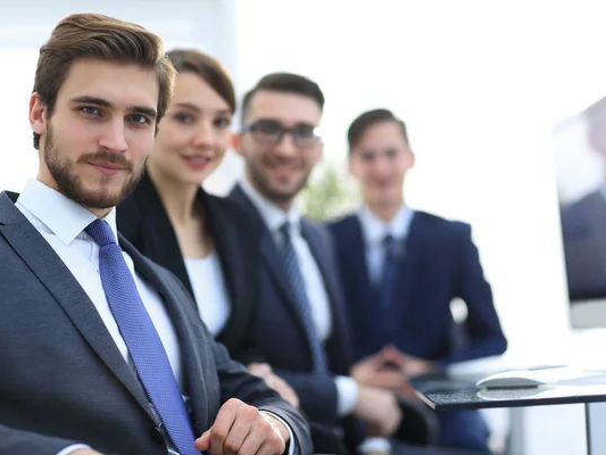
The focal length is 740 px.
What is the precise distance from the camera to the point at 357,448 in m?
2.84

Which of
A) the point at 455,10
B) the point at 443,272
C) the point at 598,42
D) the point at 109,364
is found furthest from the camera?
the point at 455,10

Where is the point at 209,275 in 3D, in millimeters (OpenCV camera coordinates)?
(-295, 153, 2349)

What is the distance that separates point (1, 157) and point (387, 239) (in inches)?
78.7

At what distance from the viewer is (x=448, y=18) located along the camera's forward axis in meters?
5.90

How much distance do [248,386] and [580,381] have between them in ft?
2.71

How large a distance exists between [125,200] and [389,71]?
5041 millimetres

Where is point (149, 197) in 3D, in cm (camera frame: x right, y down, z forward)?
(-47, -9, 228)

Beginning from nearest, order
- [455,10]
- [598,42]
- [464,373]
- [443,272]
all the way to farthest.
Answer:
1. [464,373]
2. [443,272]
3. [598,42]
4. [455,10]

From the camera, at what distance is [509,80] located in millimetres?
5736

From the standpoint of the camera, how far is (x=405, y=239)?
3.36m

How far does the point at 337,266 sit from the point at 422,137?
373 cm

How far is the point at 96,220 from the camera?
1.58m

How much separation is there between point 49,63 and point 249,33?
10.4ft

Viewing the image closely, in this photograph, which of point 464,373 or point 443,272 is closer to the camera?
point 464,373

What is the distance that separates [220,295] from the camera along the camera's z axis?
92.5 inches

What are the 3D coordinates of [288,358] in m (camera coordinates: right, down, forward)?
(-0.05, 0.46, 2.60)

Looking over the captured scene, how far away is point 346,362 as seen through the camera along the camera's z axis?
281 centimetres

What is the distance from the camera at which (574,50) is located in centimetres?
458

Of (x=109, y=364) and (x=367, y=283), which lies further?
(x=367, y=283)

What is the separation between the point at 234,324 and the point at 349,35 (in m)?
4.58

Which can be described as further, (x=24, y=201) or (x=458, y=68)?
(x=458, y=68)

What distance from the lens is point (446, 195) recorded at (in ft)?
20.8
